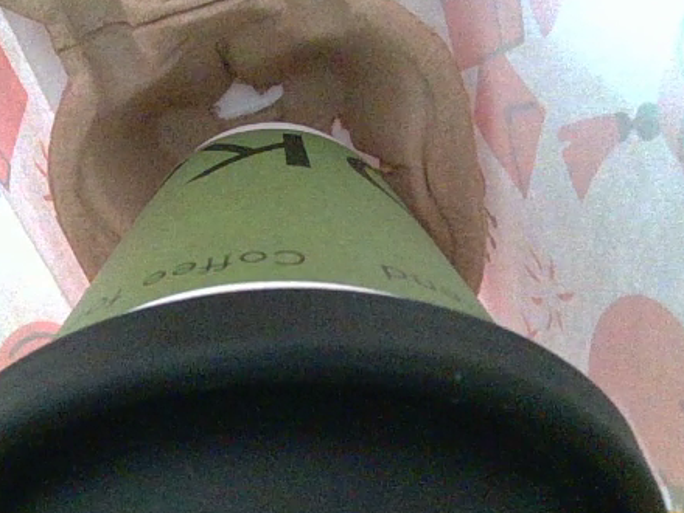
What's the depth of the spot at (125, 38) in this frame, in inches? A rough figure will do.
5 in.
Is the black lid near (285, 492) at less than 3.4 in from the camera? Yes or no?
Yes.
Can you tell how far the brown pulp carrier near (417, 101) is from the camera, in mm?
150 mm.
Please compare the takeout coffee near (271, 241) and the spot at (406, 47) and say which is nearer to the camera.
The takeout coffee near (271, 241).
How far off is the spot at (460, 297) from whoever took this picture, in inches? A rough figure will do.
3 in.
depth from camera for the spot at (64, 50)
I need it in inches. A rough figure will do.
5 in.
